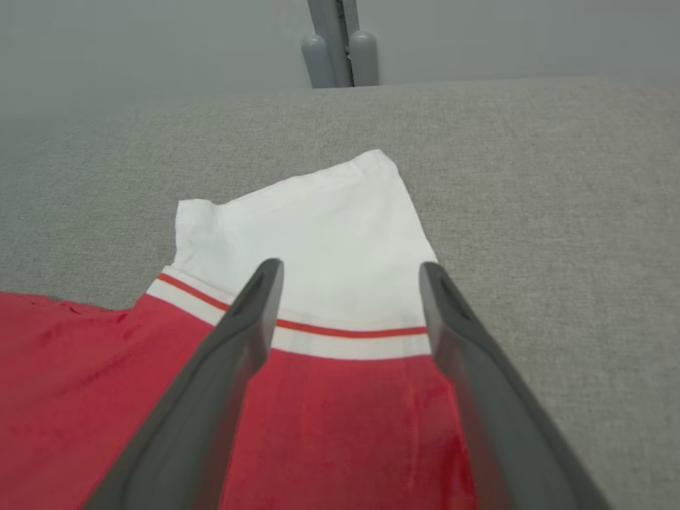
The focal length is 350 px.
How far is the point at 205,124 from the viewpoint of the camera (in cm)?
26.9

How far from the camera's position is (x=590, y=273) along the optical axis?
16.1 centimetres

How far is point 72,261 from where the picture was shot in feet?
0.716

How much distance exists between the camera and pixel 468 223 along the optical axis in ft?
0.604

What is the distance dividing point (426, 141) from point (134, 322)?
0.651 ft

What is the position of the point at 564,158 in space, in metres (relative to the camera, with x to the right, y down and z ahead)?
(0.131, -0.057, 0.195)

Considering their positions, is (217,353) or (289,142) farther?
(289,142)

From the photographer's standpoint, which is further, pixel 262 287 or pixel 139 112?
pixel 139 112

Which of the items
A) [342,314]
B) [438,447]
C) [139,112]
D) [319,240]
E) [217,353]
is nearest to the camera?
[217,353]

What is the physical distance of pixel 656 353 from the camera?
14.2cm

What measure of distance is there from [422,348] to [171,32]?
1.942 feet

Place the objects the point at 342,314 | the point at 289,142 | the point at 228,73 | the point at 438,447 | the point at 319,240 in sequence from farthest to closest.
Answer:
the point at 228,73, the point at 289,142, the point at 319,240, the point at 342,314, the point at 438,447

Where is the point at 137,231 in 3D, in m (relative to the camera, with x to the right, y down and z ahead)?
(-0.126, -0.015, 0.221)

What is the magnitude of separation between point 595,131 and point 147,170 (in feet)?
0.973

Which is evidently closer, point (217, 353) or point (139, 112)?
point (217, 353)

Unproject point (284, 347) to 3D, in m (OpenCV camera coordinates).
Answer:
(-0.026, 0.044, 0.167)

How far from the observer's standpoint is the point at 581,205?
0.179 metres

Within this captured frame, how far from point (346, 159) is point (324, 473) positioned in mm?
170

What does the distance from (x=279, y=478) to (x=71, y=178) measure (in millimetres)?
257

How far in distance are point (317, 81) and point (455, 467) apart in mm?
547

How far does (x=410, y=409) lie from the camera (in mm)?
144

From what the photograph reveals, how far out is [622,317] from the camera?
15.0 cm

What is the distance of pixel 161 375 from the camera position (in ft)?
0.562
